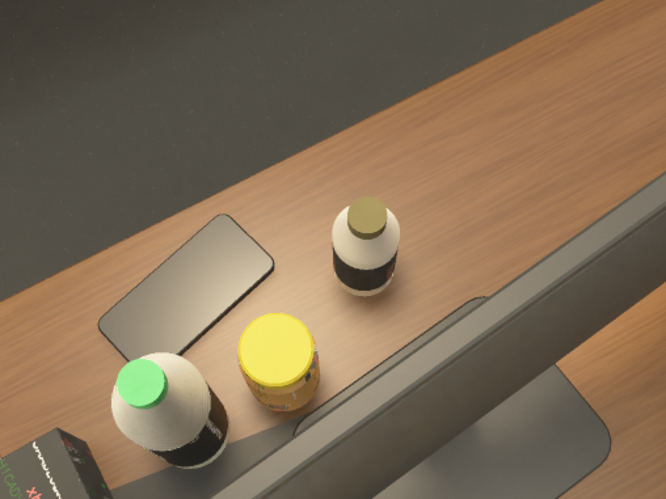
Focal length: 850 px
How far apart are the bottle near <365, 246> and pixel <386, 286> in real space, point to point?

9.4 cm

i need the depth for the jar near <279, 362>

61.8 cm

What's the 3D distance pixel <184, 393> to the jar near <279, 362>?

8.7 cm

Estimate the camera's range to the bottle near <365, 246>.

65.0 cm

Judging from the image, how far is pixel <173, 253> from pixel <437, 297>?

23.5 cm

